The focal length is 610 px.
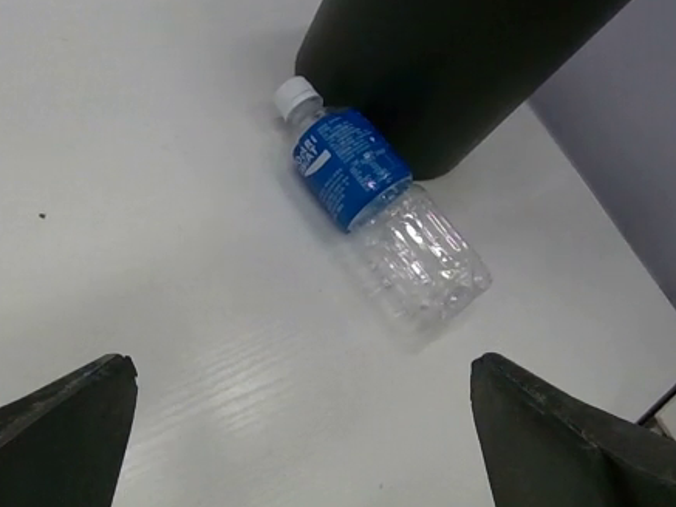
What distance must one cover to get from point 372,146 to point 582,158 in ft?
1.247

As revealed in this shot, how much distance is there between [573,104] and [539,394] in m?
0.664

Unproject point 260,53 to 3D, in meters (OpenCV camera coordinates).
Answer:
(-0.065, -0.168, 0.522)

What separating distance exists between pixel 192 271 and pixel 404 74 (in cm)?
20.0

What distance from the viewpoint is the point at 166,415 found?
0.328 meters

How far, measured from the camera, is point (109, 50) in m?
0.447

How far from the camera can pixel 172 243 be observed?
386mm

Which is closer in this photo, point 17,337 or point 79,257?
point 17,337

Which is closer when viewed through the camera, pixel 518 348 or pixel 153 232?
pixel 153 232

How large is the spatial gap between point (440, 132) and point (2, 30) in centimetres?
31.4

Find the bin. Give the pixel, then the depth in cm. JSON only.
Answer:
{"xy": [478, 31], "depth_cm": 39.3}

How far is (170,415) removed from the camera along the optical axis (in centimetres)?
32.9

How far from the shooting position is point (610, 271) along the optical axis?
1.959 feet

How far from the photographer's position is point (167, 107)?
444 millimetres

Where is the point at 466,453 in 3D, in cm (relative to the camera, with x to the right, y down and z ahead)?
(8.8, 13.8, 40.7)

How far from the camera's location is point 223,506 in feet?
1.037

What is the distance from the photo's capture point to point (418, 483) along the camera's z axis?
0.378 meters

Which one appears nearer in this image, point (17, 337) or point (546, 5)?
point (17, 337)
